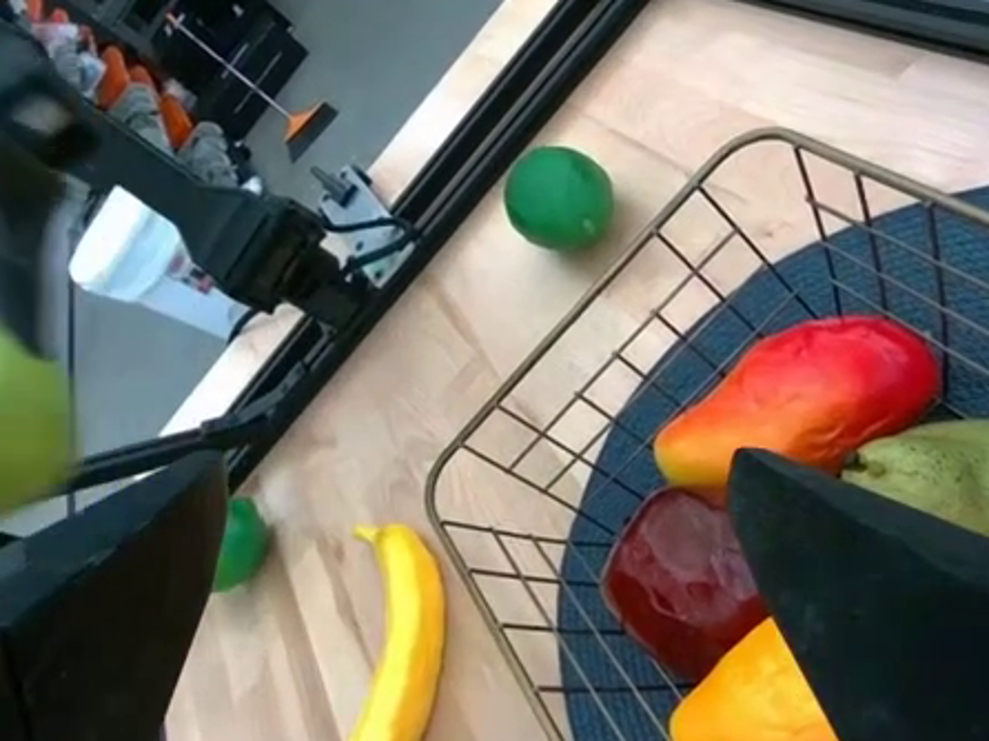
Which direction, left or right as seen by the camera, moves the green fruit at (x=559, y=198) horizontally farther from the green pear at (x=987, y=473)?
left
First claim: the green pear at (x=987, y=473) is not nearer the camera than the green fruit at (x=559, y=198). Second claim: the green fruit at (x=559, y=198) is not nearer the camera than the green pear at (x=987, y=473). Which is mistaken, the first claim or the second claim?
the first claim
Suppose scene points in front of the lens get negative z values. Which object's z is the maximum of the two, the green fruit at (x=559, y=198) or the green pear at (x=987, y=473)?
the green pear
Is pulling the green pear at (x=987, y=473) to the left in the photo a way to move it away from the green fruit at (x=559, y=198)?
no
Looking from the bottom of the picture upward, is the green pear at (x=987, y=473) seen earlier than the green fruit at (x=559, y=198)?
yes
